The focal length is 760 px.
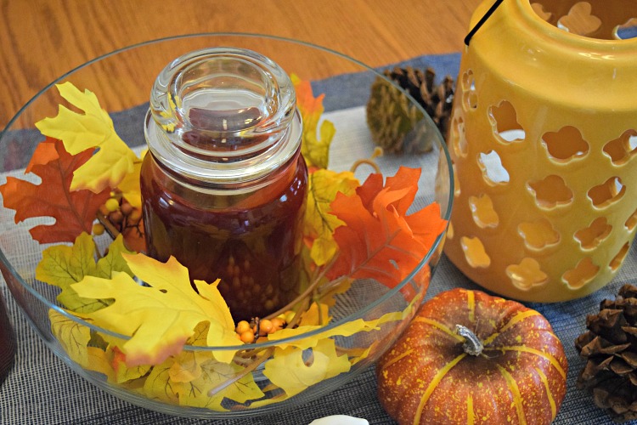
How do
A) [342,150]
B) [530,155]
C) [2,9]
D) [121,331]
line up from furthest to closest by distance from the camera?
[2,9]
[342,150]
[530,155]
[121,331]

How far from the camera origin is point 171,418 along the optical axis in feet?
1.69

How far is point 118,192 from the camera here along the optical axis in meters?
0.56

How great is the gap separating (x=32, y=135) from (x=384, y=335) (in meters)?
0.29

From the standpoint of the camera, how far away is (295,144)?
463 mm

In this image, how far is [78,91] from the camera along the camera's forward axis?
50 centimetres

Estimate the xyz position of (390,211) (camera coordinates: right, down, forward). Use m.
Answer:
(0.05, 0.00, 0.48)

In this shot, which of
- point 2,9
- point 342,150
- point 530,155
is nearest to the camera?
point 530,155

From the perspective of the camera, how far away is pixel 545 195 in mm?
584

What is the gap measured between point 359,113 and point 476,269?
0.20 m

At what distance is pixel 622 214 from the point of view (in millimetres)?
543

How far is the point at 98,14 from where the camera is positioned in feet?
2.84

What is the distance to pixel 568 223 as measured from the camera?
0.54 m

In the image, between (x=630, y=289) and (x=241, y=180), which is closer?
(x=241, y=180)

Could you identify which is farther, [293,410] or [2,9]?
[2,9]

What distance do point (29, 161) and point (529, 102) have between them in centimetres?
35

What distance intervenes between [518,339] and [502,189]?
107mm

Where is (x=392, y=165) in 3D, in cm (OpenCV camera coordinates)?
(6, -4, 64)

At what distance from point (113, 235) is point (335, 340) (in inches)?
8.2

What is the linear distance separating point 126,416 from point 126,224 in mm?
138

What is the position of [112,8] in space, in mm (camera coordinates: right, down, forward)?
(-238, -235, 873)

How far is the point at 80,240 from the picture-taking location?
1.68ft

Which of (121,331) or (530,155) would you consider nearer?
(121,331)
